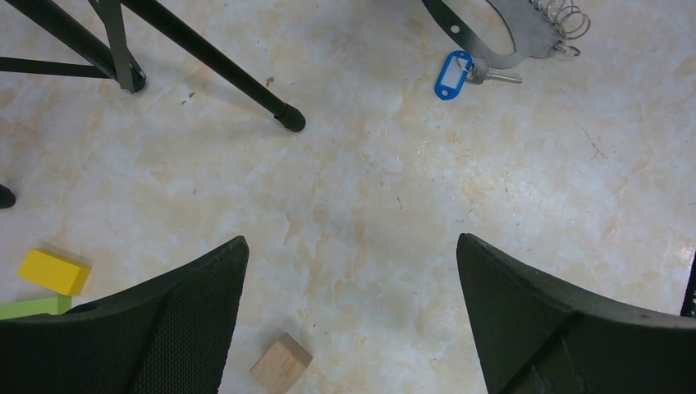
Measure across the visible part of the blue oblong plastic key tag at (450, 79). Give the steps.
Real size ≈ 4.9 cm
Edges: (442, 98), (464, 51)
Size in pixels = √((464 − 442)² + (98 − 51)²) = 52 px
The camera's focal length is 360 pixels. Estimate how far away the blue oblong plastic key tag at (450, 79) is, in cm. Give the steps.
Depth = focal length × real size / size in pixels = 360 × 4.9 / 52 = 33.9 cm
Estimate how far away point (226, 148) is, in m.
0.316
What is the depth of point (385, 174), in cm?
30.3
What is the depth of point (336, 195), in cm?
30.2
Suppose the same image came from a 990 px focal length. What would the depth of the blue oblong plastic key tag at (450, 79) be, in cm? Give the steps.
Depth = focal length × real size / size in pixels = 990 × 4.9 / 52 = 93.3 cm
